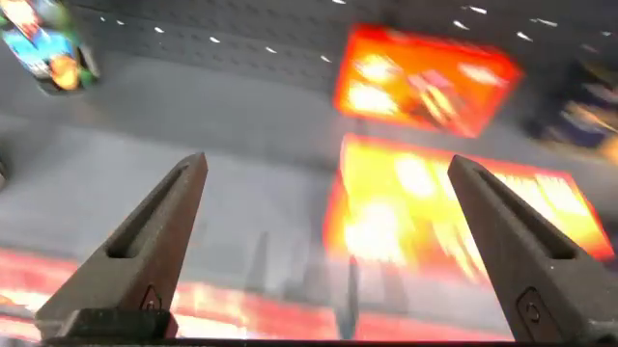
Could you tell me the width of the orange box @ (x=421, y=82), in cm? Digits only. 11.3
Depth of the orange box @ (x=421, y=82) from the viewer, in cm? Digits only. 39.8
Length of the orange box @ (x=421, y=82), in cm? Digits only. 20.9
